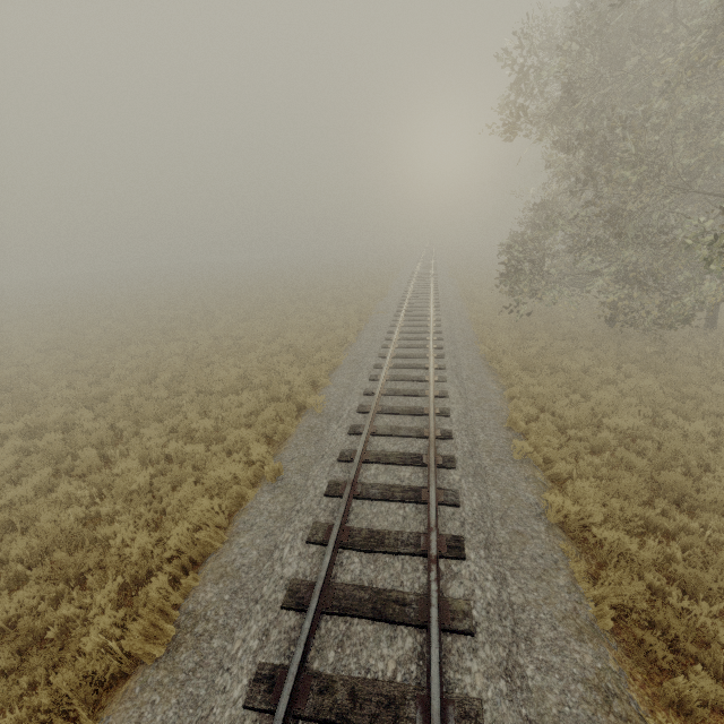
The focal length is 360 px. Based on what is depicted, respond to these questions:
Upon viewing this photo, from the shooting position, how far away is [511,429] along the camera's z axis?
29.9 feet

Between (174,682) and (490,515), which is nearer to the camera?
(174,682)

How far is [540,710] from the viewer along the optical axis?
385 cm

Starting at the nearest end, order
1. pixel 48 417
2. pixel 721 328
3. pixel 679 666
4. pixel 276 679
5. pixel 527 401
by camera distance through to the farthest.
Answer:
pixel 276 679 < pixel 679 666 < pixel 527 401 < pixel 48 417 < pixel 721 328

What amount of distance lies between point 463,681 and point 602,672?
5.46 feet

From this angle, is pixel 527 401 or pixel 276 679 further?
pixel 527 401

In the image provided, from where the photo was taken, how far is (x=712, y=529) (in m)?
6.38

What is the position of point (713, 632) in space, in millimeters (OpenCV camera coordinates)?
(4636, 3576, 4777)

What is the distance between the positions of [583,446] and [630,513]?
2.44 metres

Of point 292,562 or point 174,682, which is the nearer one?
point 174,682

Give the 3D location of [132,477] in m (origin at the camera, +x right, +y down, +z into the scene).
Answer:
(-5.07, 2.57, 8.02)

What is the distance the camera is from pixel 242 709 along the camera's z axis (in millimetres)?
3871

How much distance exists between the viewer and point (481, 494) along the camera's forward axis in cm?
680

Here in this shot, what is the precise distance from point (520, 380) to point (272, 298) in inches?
803

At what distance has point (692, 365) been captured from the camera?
474 inches

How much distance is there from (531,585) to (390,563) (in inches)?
78.9

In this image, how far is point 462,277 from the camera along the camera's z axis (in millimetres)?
33750

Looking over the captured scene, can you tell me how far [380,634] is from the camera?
451 centimetres

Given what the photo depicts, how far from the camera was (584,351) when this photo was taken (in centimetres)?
1436

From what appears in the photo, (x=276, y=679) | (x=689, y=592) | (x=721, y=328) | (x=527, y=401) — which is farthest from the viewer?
(x=721, y=328)

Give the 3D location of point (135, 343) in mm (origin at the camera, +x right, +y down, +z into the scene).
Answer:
(-11895, -979, 18984)

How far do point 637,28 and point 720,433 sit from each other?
11.7m
